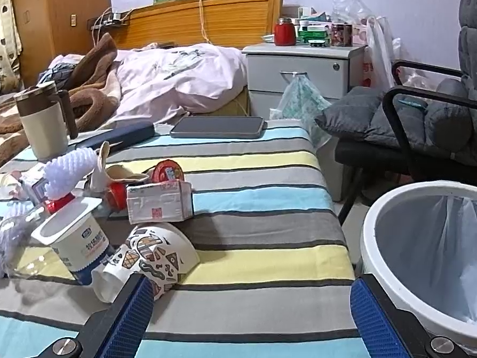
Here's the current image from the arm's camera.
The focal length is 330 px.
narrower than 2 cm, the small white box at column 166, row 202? Nope.
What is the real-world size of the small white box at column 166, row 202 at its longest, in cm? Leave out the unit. 6
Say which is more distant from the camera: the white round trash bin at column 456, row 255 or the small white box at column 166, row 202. white round trash bin
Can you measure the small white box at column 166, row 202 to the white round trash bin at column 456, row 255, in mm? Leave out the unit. 363
